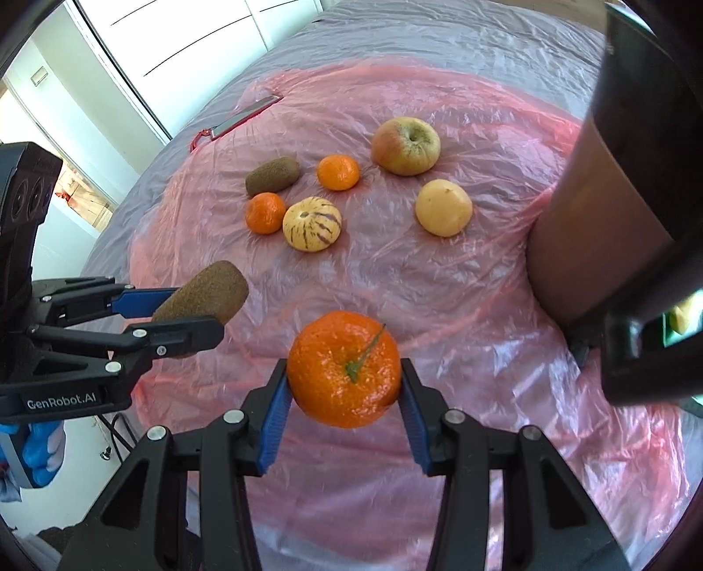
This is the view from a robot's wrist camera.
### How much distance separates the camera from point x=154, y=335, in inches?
Maybe 4.0in.

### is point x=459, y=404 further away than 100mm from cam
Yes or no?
yes

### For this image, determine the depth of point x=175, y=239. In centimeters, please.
It's 30.4cm away.

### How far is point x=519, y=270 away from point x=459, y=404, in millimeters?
That's roughly 127mm.

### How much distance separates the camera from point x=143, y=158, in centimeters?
About 86.1cm from the camera.

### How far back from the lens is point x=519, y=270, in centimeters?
Somewhere near 19.9cm.

